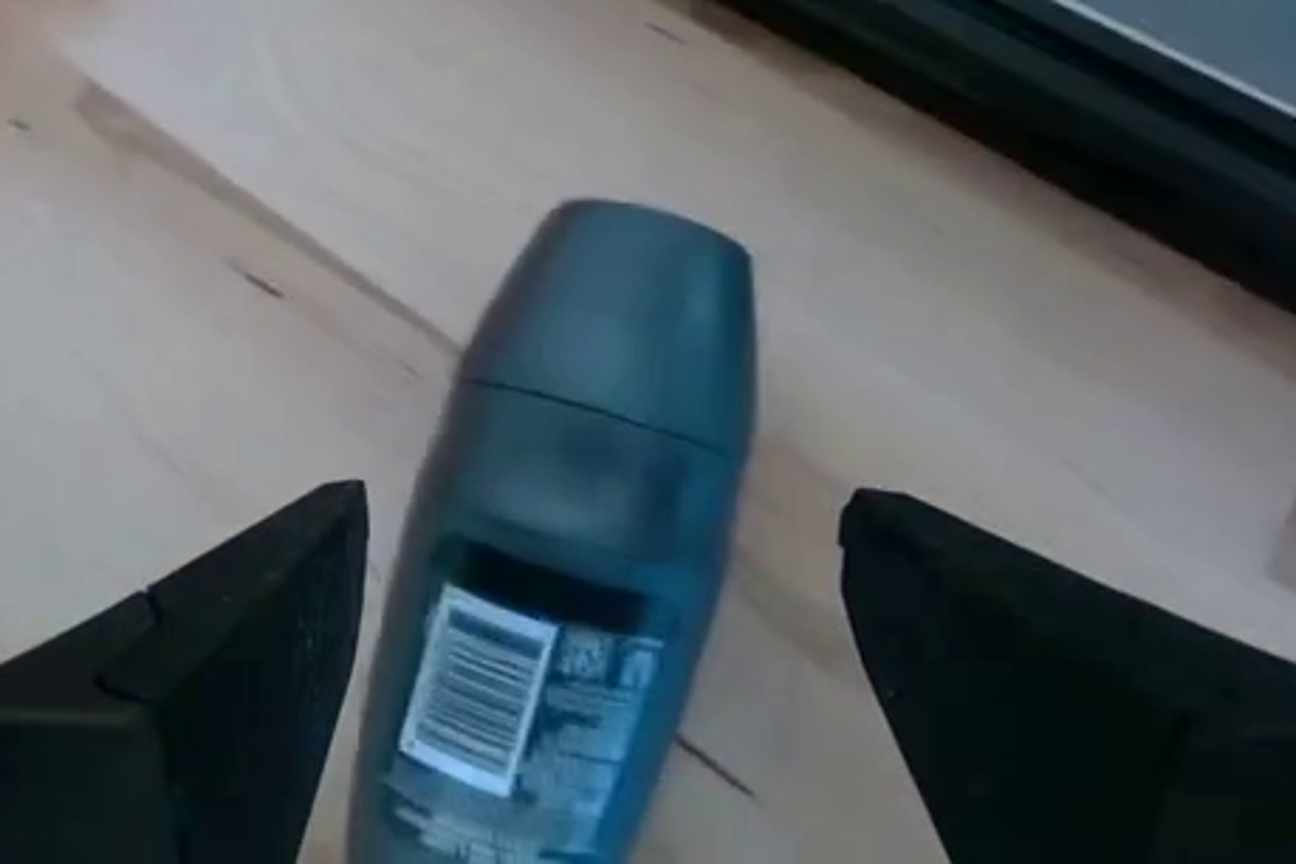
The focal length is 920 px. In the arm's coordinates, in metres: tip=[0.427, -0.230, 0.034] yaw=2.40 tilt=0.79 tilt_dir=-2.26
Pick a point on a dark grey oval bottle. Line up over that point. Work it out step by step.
Dark grey oval bottle: at (574, 453)
Where the gripper would land: (607, 528)
Gap right in the picture ≈ -0.005 m
Gap up in the picture ≈ 0.009 m
Picture right, in the arm's axes = (cos(yaw), sin(yaw)) = (cos(2.40), sin(2.40)) = (-0.737, 0.675)
Picture up, in the arm's axes = (-sin(yaw), cos(yaw)) = (-0.675, -0.737)
Move = gap right * picture right + gap up * picture up = -0.005 * (-0.737, 0.675) + 0.009 * (-0.675, -0.737) = (-0.002, -0.010) m
Target = tip + move = (0.427, -0.230) + (-0.002, -0.010) = (0.425, -0.240) m
Length of the move = sqrt((-0.002)^2 + (-0.010)^2) = 0.010 m
Lined up before moving (within 0.02 m)? 0.010 < 0.02, so yes
